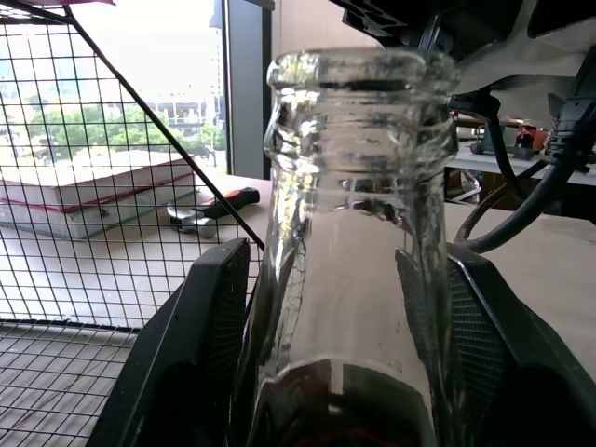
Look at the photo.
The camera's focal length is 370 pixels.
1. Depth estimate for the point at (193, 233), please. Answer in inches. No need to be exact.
Depth: 17 in.
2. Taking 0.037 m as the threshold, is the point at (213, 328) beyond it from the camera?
yes
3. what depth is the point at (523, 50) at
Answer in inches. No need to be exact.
I'd estimate 5 in.
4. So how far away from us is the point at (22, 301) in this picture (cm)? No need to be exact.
Approximately 29 cm.
